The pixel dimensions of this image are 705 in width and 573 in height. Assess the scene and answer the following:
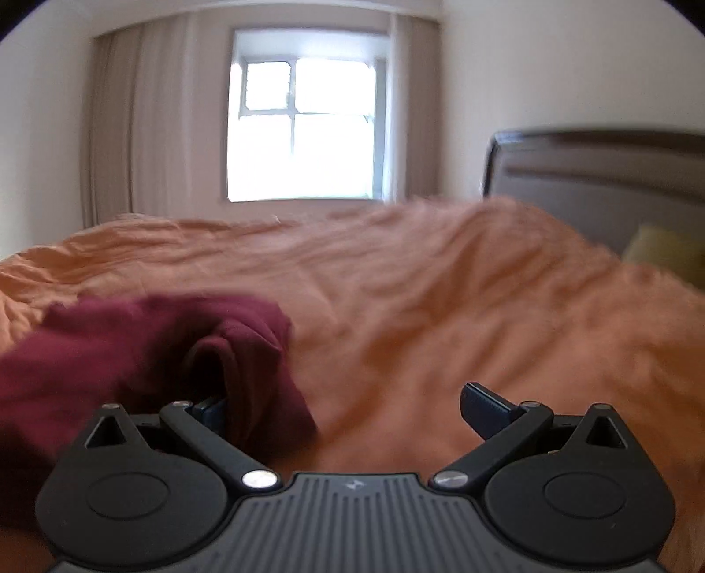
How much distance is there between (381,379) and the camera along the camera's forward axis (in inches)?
9.12

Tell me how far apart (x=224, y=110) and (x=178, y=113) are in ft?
1.33

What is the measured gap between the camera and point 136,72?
1.80 metres

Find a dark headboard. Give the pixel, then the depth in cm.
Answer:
[595,176], 97.7 cm

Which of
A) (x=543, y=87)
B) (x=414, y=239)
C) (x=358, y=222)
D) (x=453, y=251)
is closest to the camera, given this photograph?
(x=453, y=251)

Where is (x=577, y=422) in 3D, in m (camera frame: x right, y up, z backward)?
(0.065, -0.034, -0.076)

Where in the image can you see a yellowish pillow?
[661, 251]

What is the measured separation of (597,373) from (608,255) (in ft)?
1.54

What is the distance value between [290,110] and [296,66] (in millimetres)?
537

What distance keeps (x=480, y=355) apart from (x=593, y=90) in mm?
1555

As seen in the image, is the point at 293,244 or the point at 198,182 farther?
the point at 198,182

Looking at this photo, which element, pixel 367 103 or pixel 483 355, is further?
pixel 367 103

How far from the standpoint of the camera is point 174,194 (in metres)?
2.31

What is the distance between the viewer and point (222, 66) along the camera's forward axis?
2.09 meters

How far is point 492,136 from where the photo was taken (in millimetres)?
1661

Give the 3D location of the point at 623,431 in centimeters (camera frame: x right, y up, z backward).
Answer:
(7.2, -3.4, -6.2)

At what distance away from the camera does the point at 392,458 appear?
15.5cm

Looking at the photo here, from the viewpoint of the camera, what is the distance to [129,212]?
224.7cm

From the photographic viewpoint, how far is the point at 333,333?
0.987ft

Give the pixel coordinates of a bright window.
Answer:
(303, 128)
